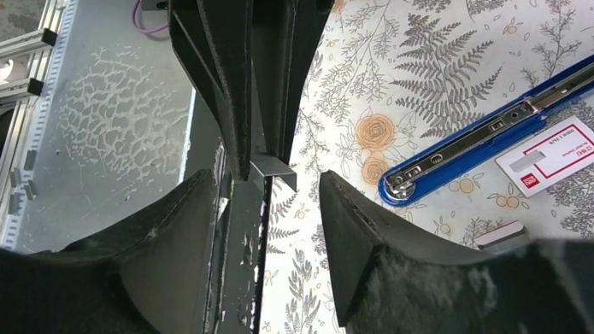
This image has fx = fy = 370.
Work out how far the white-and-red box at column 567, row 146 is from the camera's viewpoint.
29 centimeters
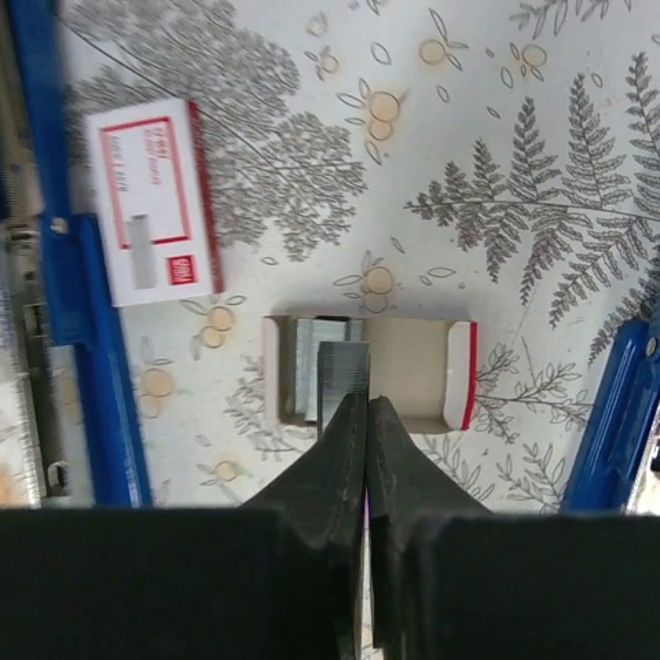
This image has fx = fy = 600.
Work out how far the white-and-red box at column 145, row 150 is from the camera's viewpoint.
21 centimeters
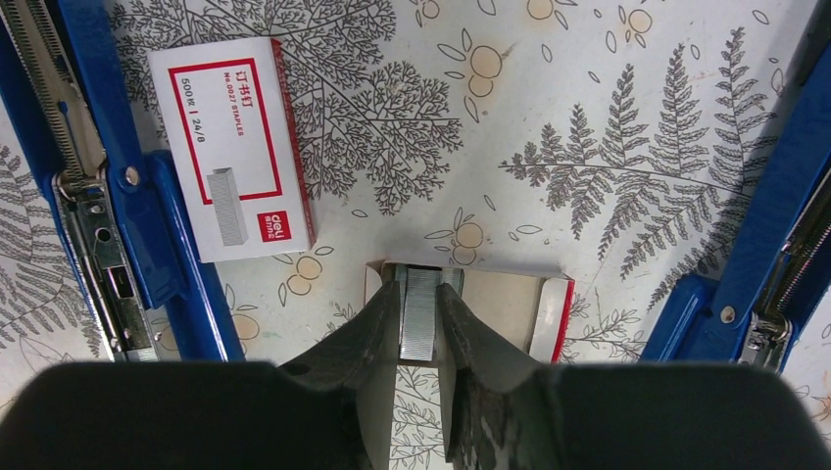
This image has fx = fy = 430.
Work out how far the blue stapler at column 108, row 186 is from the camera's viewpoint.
12 centimeters
